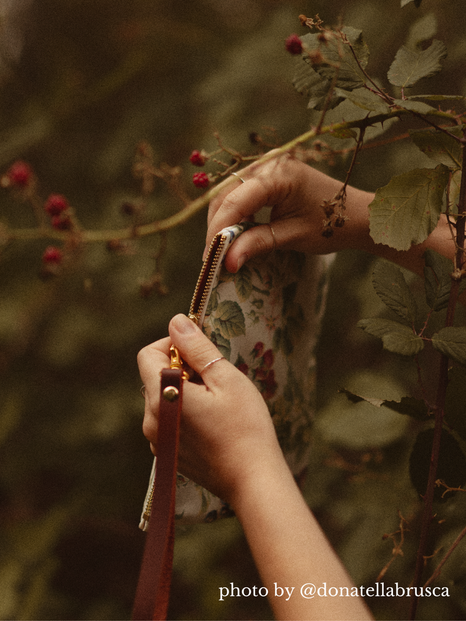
larger of pair the gold zipper at 194,315 and the serrated leaf at 395,405 = gold zipper
range the gold zipper at 194,315 to the serrated leaf at 395,405 (centimetres) = 14.3
camera-nearest of the floral fabric pouch and the serrated leaf at 395,405 = serrated leaf
